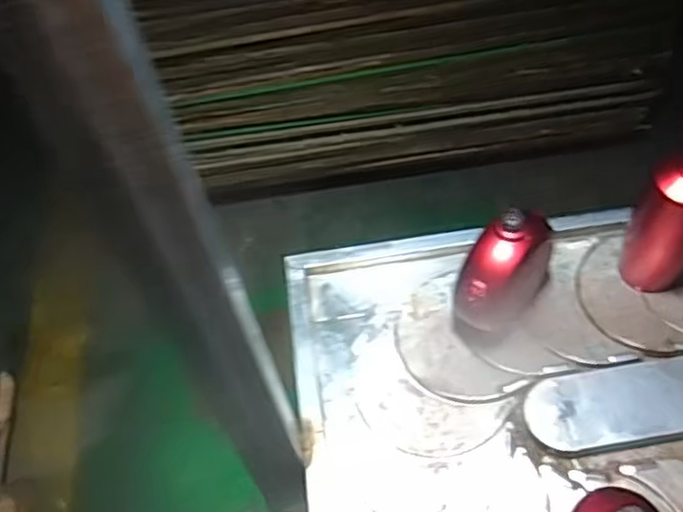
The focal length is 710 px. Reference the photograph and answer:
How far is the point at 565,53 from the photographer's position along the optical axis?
1.560m

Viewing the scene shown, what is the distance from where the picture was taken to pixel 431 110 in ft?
5.280

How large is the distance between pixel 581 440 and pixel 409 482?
181 mm

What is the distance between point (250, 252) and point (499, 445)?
1111mm

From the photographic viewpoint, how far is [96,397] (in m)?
1.432

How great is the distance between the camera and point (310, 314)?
84.0cm

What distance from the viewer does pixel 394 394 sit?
761 millimetres

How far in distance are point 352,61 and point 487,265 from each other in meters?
0.915

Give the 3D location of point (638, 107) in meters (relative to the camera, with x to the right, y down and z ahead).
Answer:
(0.723, -0.358, 1.683)

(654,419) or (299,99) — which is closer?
(654,419)

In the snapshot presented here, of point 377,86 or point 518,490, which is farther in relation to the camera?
point 377,86

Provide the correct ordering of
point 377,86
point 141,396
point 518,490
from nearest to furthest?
point 518,490 < point 141,396 < point 377,86

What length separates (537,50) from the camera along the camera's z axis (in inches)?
60.50

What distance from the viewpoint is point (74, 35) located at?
0.344 m

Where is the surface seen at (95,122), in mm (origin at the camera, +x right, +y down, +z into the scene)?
(-121, -66, 379)

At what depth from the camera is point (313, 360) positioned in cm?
80.2

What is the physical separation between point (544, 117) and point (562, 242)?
2.968 ft

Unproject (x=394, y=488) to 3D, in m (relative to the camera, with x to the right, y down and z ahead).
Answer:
(0.055, 0.234, 0.700)

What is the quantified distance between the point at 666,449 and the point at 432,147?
1.061 m

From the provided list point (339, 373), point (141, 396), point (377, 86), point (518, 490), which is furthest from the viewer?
point (377, 86)

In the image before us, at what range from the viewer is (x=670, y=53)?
61.44 inches

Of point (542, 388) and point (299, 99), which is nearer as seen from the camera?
point (542, 388)

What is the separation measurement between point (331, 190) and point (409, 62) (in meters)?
0.353
